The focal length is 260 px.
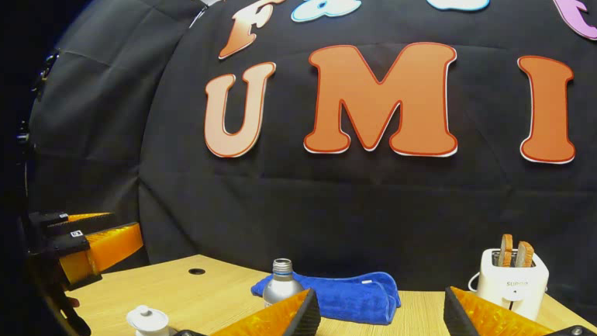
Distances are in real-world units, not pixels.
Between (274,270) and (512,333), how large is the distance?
0.993ft

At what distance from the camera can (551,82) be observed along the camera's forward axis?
31.9 centimetres

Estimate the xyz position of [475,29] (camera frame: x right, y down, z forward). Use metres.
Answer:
(0.401, -0.421, 0.425)

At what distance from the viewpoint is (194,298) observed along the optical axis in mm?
513

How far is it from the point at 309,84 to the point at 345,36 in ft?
0.62

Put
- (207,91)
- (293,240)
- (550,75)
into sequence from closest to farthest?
(550,75)
(293,240)
(207,91)

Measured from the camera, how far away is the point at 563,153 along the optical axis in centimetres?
31.2

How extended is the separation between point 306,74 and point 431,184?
0.46m

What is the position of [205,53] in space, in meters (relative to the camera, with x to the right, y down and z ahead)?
(-0.439, -0.542, 0.918)

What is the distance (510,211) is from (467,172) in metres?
0.15

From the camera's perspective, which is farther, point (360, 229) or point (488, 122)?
point (360, 229)

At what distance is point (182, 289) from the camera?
55.9cm

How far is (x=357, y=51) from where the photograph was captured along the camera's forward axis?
580 millimetres

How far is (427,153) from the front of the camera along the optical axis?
0.49 meters

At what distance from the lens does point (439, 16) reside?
0.47 metres

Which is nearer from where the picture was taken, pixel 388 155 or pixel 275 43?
pixel 388 155

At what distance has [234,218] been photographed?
75.5 cm

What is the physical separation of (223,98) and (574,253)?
1.16m

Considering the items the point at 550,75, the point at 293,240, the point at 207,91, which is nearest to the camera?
the point at 550,75

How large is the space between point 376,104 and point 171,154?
0.80 metres

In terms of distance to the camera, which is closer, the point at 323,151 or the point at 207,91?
the point at 323,151

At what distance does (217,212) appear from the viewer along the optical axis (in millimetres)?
791

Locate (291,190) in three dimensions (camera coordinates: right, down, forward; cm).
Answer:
(-1.8, 6.6, 65.5)
